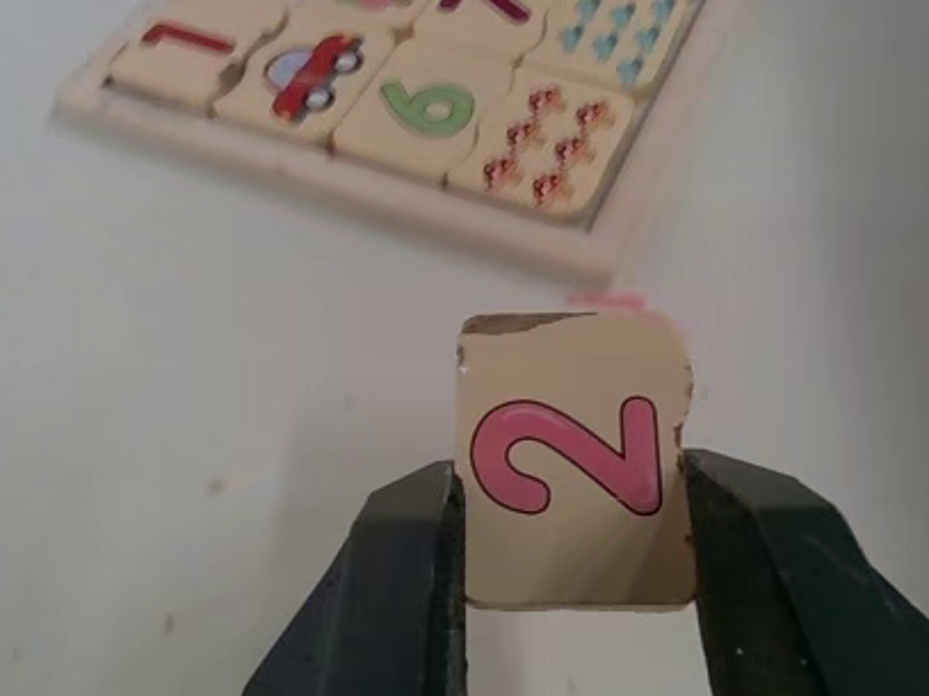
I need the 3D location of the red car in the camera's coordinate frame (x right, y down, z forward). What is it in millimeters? (-39, -67, 188)
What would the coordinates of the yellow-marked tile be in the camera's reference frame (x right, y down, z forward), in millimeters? (11, -47, 176)
